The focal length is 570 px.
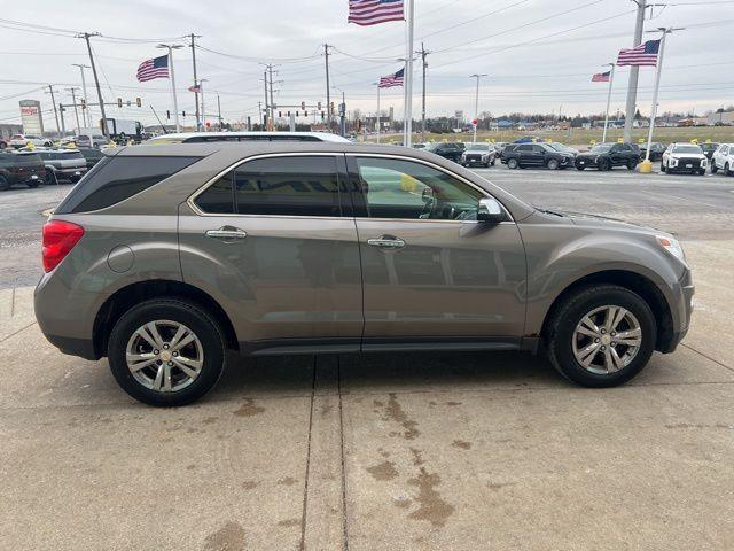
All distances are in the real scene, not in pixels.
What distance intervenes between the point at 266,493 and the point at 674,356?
3562 mm

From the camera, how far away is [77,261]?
3.64 metres

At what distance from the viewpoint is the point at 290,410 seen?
12.5 ft

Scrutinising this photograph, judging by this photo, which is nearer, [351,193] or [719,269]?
[351,193]

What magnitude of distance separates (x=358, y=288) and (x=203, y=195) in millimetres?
1183

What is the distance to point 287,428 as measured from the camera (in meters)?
3.55

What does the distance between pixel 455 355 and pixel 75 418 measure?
289 cm

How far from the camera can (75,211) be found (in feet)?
12.1

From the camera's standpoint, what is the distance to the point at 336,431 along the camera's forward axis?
352 centimetres

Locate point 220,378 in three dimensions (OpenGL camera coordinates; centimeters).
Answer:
(-110, -77, -429)

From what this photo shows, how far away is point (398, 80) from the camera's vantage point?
1241 inches

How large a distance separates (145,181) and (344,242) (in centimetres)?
138

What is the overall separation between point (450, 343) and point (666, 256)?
1676mm

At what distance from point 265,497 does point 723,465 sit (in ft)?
8.12

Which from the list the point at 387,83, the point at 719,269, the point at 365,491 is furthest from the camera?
the point at 387,83

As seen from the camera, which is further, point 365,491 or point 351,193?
point 351,193

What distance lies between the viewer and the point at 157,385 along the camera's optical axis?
3803mm

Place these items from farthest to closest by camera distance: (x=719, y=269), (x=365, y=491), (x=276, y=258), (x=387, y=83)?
(x=387, y=83)
(x=719, y=269)
(x=276, y=258)
(x=365, y=491)

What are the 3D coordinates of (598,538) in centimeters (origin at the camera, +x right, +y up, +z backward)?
(104, -119, -256)

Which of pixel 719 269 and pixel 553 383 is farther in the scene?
pixel 719 269

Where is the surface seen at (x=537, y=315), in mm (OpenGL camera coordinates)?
(1178, -274, -3928)

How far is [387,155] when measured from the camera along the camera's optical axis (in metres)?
3.88

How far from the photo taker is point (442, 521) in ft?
8.81
